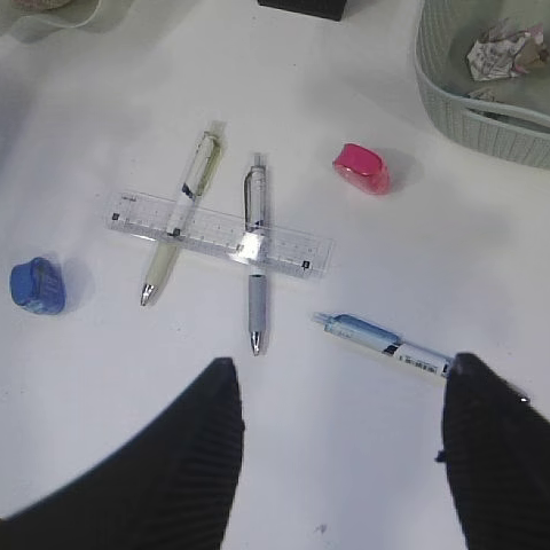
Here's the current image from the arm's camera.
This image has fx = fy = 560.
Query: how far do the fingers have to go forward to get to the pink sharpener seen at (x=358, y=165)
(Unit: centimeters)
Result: About 26.8cm.
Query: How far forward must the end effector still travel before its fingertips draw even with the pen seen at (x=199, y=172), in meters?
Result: About 0.314m.
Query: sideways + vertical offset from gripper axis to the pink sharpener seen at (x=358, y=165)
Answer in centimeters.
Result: Right by 1.8cm and down by 2.9cm.
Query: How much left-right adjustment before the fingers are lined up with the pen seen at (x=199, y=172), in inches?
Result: Left by 3.9in.
